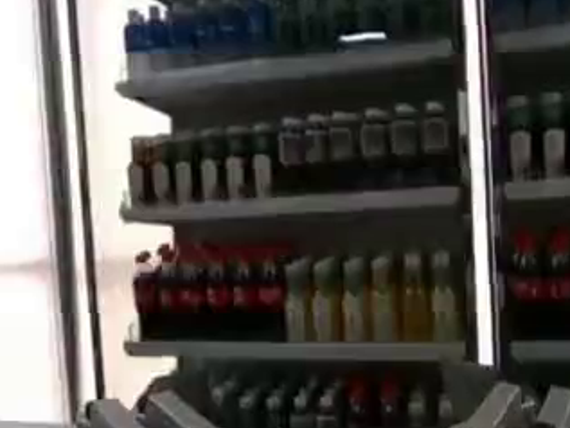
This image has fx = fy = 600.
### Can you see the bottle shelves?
yes

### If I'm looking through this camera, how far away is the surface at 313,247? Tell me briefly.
Depth: 1.8 m.

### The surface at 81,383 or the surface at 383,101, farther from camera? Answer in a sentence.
The surface at 81,383, it's more distant.

